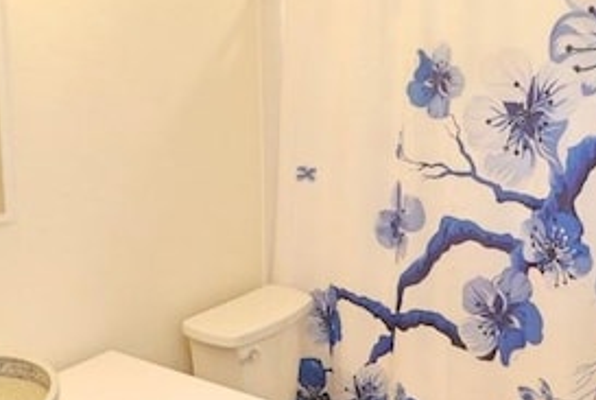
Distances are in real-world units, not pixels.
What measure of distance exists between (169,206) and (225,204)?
10.1 inches

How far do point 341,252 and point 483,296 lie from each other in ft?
1.52

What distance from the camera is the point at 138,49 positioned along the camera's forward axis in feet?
5.63

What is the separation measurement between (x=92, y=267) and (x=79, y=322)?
0.45ft

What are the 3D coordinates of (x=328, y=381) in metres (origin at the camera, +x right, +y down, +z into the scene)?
(0.10, 0.61, 2.16)

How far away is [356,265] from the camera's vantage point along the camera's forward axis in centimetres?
207

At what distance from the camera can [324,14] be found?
2054mm

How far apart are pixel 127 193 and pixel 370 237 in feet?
2.50

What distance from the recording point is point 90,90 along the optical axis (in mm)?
1591

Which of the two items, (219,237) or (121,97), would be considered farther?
(219,237)

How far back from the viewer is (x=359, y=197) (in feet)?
6.71

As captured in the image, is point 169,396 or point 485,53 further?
point 485,53

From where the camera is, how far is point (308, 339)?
2174 millimetres

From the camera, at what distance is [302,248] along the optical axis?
7.08 ft

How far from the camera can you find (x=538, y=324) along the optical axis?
181cm

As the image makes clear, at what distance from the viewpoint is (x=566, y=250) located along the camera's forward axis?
1753 mm

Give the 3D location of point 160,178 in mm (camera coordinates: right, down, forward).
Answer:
(-386, -60, 1805)

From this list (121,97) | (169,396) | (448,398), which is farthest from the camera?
(448,398)

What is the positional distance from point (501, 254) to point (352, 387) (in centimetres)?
67

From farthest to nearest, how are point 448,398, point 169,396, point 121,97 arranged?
1. point 448,398
2. point 121,97
3. point 169,396

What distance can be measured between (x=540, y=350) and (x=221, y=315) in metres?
0.90

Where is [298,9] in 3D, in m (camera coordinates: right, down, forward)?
(0.00, -0.61, 2.10)

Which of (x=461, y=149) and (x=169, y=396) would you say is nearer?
(x=169, y=396)
